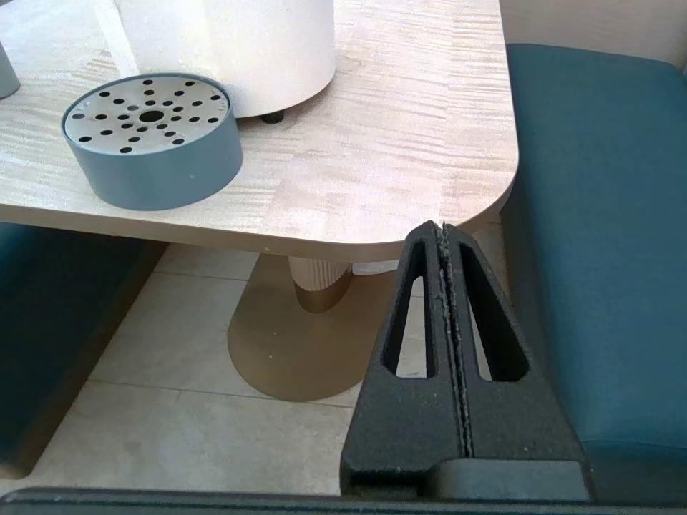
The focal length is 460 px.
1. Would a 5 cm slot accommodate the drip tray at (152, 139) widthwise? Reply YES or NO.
NO
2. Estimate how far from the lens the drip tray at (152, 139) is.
31.5 cm
